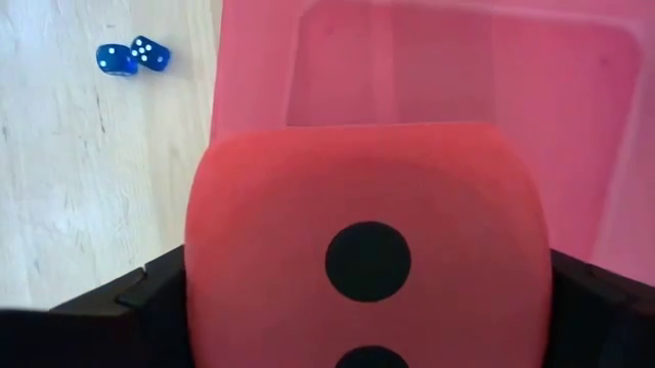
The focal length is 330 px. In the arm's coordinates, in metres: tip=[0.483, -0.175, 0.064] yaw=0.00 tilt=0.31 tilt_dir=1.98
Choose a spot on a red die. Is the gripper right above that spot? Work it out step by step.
Red die: at (365, 245)
Where the gripper would land: (357, 239)
Error right in the picture ≈ 0.003 m
Error up in the picture ≈ 0.010 m
Picture right, in the arm's axes = (cos(yaw), sin(yaw)) = (cos(0.00), sin(0.00)) = (1.000, 0.000)
Picture up, in the arm's axes = (-sin(yaw), cos(yaw)) = (0.000, 1.000)
Move = error right × picture right + error up × picture up = 0.003 × (1.000, 0.000) + 0.010 × (0.000, 1.000) = (0.003, 0.010) m
Target = tip + move = (0.483, -0.175) + (0.003, 0.010) = (0.486, -0.165) m
Length of the move = √(0.003² + 0.010²) = 0.010 m
Lined up (within 0.02 m)? 0.010 < 0.02, so yes
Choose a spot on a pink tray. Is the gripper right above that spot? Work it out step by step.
Pink tray: at (462, 71)
Where the gripper would land: (357, 239)
Error right in the picture ≈ 0.049 m
Error up in the picture ≈ 0.070 m
Picture right, in the arm's axes = (cos(yaw), sin(yaw)) = (cos(0.00), sin(0.00)) = (1.000, 0.000)
Picture up, in the arm's axes = (-sin(yaw), cos(yaw)) = (0.000, 1.000)
Move = error right × picture right + error up × picture up = 0.049 × (1.000, 0.000) + 0.070 × (0.000, 1.000) = (0.049, 0.070) m
Target = tip + move = (0.483, -0.175) + (0.049, 0.070) = (0.532, -0.105) m
Length of the move = √(0.049² + 0.070²) = 0.085 m
Lined up (within 0.02 m)? 0.085 ≥ 0.02, so no
